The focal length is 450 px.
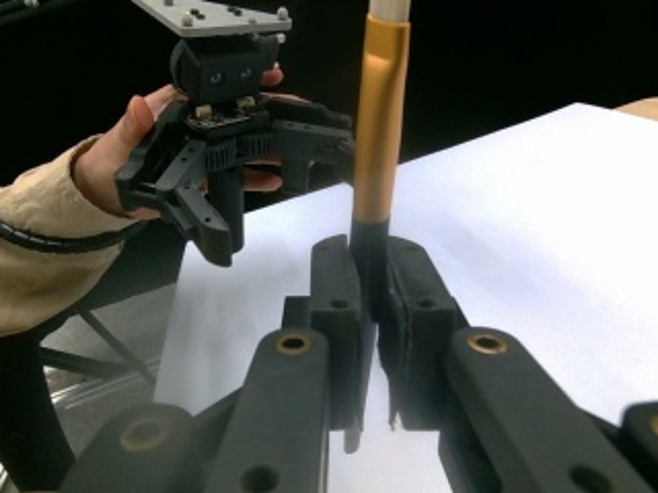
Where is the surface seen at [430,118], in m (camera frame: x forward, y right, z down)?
(1.272, 0.289, -0.366)

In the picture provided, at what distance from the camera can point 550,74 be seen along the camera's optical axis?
1.30 metres

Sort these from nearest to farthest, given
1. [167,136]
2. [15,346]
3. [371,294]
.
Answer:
[371,294] < [167,136] < [15,346]

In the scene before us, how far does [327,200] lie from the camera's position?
19.63 inches

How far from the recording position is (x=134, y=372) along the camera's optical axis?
4.727 feet

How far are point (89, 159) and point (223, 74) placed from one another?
0.12 m

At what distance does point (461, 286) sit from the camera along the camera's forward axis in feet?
1.04

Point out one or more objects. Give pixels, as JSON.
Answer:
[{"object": "gold band", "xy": [379, 132]}]

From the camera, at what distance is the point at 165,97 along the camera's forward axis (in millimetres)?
276

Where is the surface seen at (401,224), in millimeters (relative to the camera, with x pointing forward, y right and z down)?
(412, 67, -20)

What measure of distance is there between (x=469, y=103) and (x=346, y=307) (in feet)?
4.38

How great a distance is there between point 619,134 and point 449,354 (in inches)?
18.52

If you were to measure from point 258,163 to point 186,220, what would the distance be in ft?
0.34

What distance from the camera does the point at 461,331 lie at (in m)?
0.07

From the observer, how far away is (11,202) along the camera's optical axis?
31.7 centimetres

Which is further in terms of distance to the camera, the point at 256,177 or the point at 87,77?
the point at 87,77

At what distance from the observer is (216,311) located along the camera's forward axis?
0.38 meters

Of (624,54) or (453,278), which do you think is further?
(624,54)
